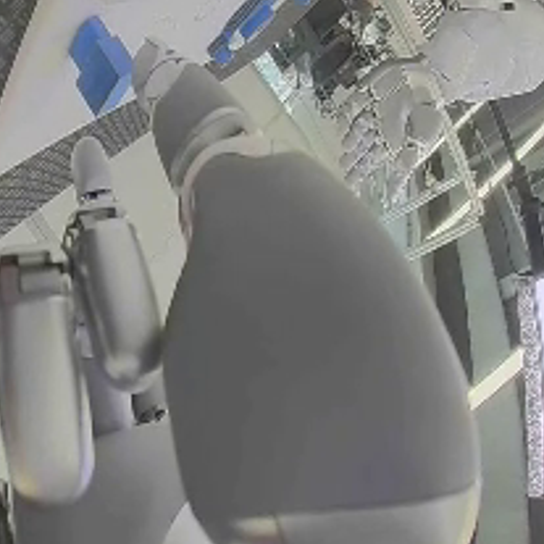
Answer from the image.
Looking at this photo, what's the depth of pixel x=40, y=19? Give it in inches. 3.4 in
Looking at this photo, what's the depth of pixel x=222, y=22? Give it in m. 0.263 m
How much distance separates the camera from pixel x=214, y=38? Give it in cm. 28.9 cm
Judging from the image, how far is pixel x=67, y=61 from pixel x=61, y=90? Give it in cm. 2.1 cm
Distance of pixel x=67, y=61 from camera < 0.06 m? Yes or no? no
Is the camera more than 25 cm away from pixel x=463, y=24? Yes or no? yes
